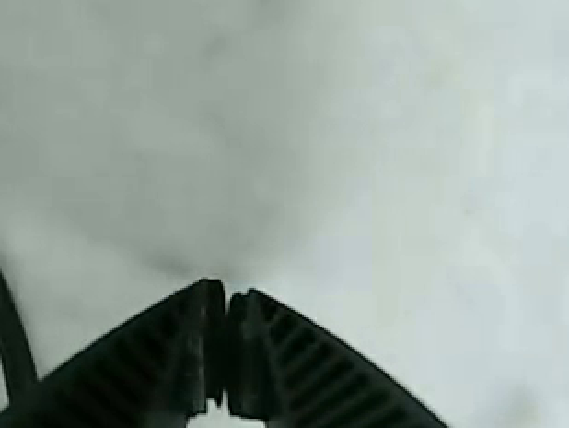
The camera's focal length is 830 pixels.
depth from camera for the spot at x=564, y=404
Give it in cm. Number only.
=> 15
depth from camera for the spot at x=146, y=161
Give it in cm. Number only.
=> 13
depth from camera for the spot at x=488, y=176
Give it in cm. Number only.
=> 13
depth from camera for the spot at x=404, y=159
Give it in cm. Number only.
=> 13
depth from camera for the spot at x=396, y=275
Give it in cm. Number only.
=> 14
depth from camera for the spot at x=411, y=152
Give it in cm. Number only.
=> 13
